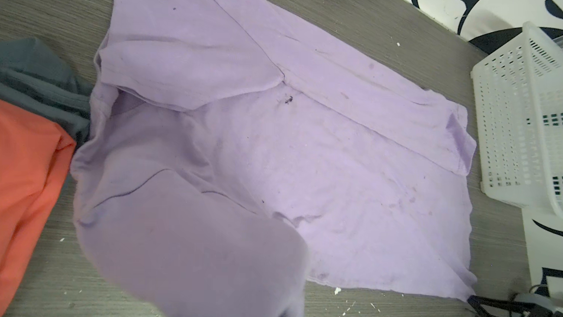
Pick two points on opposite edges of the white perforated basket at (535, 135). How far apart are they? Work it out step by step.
Physical size: about 32.5 cm
Edge pixels: (526, 23), (543, 209)
Apparent size = sqrt((543 - 526)^2 + (209 - 23)^2) = 187 px
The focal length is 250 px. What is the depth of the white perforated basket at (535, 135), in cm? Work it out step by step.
Depth = focal length * physical size / apparent size = 250 * 32.5 / 187 = 43.4 cm
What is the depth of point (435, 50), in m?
0.525
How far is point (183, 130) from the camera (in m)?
0.272
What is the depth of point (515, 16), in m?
0.556
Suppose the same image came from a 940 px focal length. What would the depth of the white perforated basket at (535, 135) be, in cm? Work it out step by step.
Depth = focal length * physical size / apparent size = 940 * 32.5 / 187 = 163.4 cm
